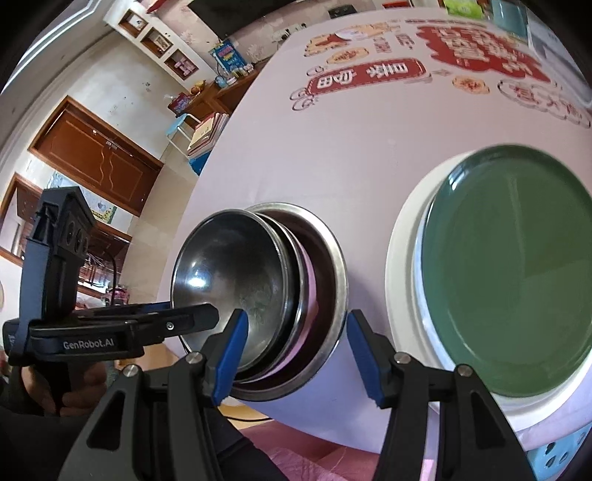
What is the distance between the camera and the outer bowl at (333,266)?
1: 7.7 cm
2: 13.4 cm
Answer:
2
Estimate depth: the tilted top bowl at (229,274).
1: 36.8 cm
2: 16.8 cm
Answer:
2
How far away does the larger white plate at (403,281) sit from the point where this was shot?
1: 13.7 cm
2: 8.2 cm
Answer:
1
How much distance lies between the larger white plate at (403,281) and the point at (383,312), point to point?
1: 3.4 cm
2: 7.1 cm
Answer:
1
